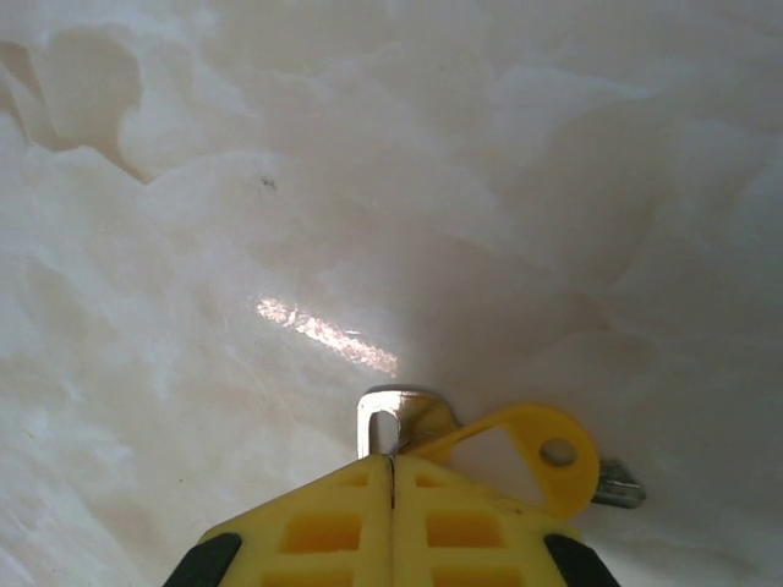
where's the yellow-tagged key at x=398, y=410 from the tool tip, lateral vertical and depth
0.001 m right, 0.012 m up, 0.007 m forward
